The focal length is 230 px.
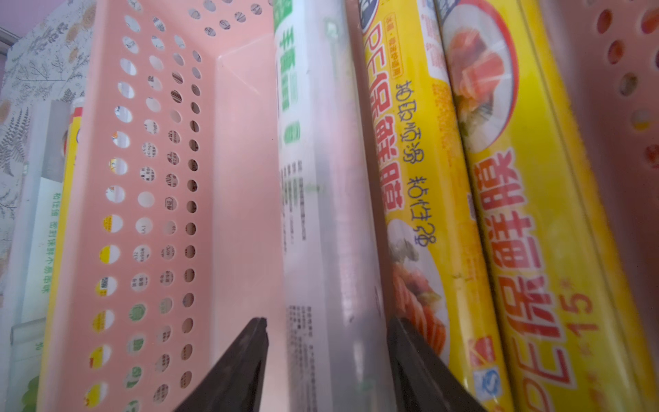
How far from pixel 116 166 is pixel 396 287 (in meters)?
0.16

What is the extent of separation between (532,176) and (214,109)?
0.22m

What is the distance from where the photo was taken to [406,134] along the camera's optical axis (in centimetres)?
10.5

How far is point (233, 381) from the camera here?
0.213 feet

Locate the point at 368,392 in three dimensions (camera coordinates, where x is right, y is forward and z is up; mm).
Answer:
(15, 81, -62)

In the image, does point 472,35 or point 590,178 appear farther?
point 472,35

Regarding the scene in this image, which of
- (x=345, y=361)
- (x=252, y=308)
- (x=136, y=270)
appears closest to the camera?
(x=345, y=361)

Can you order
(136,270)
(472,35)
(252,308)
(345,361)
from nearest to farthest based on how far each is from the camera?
(345,361) → (472,35) → (136,270) → (252,308)

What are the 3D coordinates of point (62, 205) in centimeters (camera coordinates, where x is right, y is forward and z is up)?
(-22.8, 20.0, -0.3)

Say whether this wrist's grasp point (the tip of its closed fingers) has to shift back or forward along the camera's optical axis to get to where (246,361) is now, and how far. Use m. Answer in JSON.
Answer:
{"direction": "back", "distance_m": 0.021}

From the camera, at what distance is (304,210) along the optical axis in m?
0.10

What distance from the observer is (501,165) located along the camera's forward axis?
94 mm

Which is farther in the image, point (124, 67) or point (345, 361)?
point (124, 67)

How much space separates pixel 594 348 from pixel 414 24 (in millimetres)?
137

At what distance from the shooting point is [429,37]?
4.38 inches

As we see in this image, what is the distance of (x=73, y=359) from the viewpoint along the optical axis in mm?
103

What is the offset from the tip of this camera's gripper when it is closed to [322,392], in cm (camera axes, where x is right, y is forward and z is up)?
(-0.2, -1.5, -1.1)

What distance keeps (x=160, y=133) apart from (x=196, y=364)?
146 millimetres

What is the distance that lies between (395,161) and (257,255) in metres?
0.12

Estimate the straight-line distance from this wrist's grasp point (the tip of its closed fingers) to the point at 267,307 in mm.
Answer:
77

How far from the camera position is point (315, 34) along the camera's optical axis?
106mm

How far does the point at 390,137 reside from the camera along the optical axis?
11.0 cm

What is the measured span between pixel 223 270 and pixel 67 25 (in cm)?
45.0

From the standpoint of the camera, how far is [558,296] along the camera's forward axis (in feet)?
0.26

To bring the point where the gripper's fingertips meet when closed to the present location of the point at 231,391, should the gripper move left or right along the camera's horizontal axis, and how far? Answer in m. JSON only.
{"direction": "left", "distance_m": 0.027}

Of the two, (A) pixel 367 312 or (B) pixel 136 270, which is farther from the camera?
(B) pixel 136 270

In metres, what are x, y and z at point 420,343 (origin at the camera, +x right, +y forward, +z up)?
(0.032, 0.077, -0.044)
